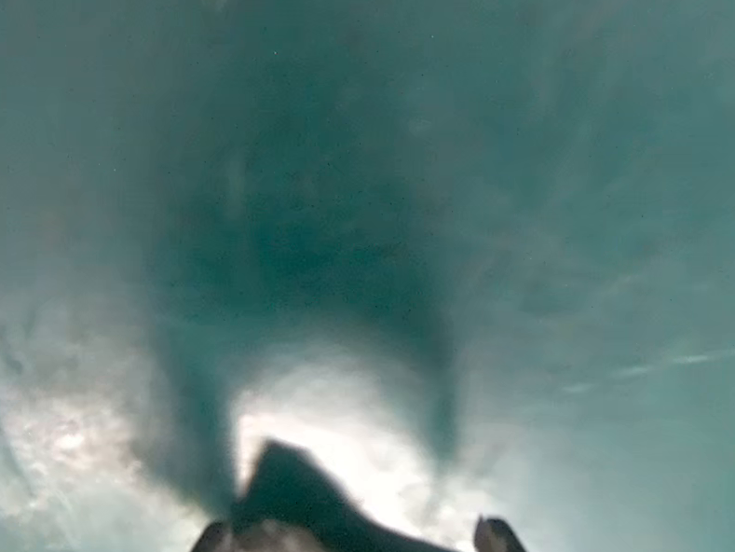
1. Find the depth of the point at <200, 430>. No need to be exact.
It's about 10 cm away.
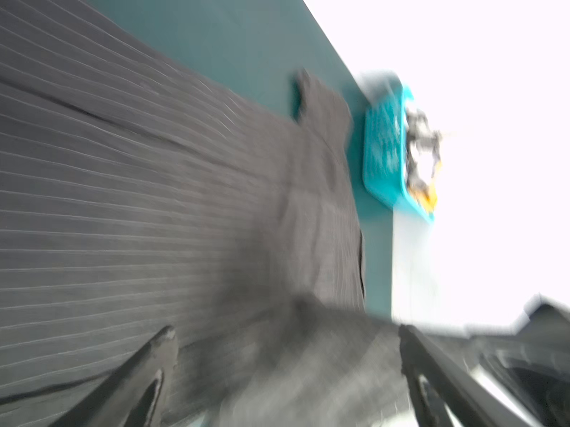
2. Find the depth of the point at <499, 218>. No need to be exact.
It's about 62 cm away.
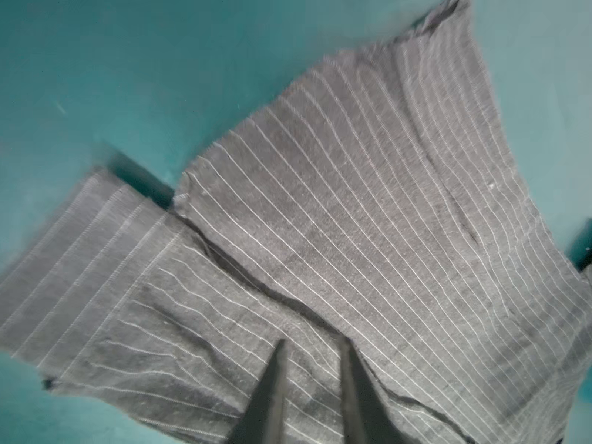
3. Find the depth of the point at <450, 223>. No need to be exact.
It's about 22 cm away.
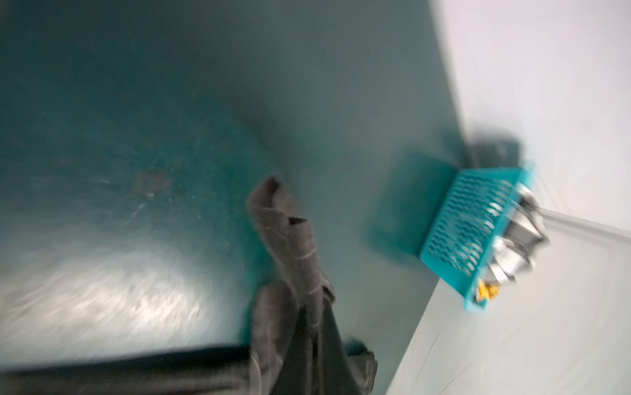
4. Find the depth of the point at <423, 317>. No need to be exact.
It's about 62 cm away.
